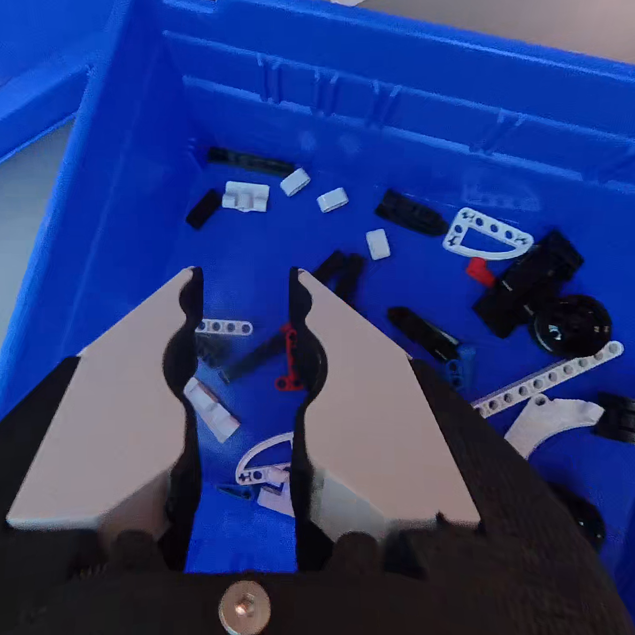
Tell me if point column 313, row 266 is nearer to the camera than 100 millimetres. no
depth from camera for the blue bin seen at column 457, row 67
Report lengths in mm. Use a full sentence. From where the picture was taken, the blue bin seen at column 457, row 67 is about 155 millimetres away.
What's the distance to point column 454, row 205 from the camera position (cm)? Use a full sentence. The range from the camera to point column 454, row 205 is 24.5 centimetres.
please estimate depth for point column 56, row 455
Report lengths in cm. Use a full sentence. Point column 56, row 455 lies at roughly 6.6 centimetres from the camera.
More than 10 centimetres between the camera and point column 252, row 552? yes
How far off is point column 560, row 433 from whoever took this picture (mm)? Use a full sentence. Looking through the camera, point column 560, row 433 is about 242 millimetres away.
